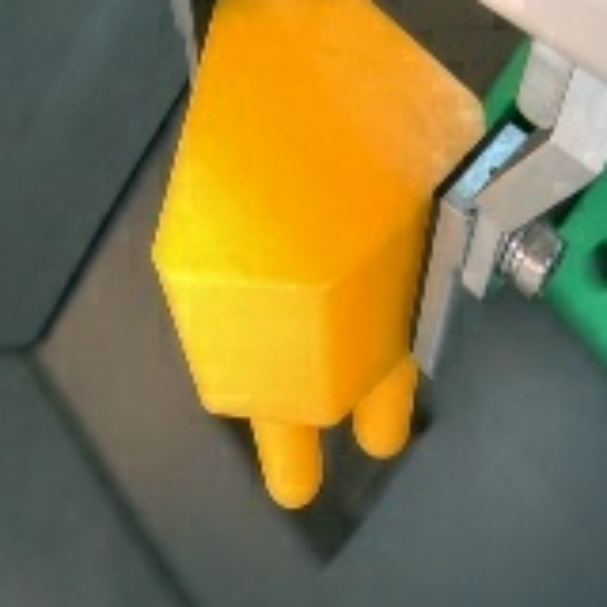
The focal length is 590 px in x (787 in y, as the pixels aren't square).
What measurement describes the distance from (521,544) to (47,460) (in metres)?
0.39

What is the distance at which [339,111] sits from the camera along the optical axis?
0.12m

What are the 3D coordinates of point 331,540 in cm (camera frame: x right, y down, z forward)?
(2.0, 12.7, 41.8)

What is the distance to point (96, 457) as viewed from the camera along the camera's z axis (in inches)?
20.37

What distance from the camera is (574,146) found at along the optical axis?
96mm

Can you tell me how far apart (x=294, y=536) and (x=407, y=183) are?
1.230ft

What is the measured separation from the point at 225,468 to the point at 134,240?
167mm

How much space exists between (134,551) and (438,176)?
1.449 ft

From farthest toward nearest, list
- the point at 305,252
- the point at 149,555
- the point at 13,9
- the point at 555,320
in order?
1. the point at 149,555
2. the point at 13,9
3. the point at 555,320
4. the point at 305,252

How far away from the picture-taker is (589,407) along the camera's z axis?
39.0cm

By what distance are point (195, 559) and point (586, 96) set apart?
0.45 metres

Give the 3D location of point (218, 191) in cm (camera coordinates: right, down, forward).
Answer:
(-1.6, -1.6, 11.1)

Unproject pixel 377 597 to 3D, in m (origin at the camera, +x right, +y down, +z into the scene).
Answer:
(0.055, 0.164, 0.433)

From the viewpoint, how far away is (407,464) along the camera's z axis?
1.407ft

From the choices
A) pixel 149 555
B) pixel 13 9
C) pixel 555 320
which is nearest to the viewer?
pixel 555 320

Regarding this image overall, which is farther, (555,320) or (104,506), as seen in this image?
(104,506)

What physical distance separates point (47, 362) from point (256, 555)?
0.24 meters

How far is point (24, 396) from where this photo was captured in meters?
0.53

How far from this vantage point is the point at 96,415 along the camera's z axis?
0.52 meters

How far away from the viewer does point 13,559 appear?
0.46 m

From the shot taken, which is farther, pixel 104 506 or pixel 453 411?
pixel 104 506

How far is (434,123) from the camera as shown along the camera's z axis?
0.12 meters

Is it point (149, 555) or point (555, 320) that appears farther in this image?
point (149, 555)
